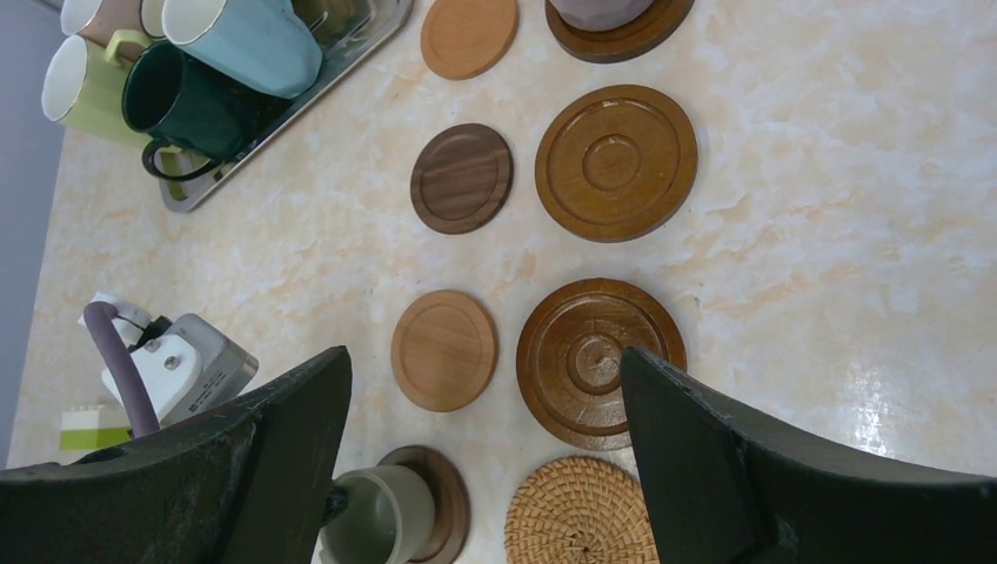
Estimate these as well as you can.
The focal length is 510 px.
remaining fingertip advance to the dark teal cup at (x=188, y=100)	33.1cm
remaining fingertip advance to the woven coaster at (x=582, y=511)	1.7cm
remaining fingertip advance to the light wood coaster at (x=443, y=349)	12.8cm
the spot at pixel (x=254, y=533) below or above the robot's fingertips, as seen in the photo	below
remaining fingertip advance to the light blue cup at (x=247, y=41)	33.6cm
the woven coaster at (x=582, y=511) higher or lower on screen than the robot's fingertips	lower
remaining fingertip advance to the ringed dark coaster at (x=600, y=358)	9.6cm
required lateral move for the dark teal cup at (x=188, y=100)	left
